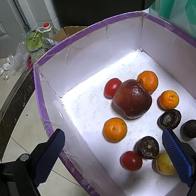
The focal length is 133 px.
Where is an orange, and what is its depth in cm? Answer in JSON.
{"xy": [115, 129], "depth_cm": 19.4}
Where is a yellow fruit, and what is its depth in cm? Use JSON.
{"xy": [164, 164], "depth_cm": 16.3}
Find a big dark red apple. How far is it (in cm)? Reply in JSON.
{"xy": [132, 99], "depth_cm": 19.1}
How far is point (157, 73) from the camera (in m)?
0.270
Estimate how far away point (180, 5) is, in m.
0.156
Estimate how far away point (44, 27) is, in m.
0.632
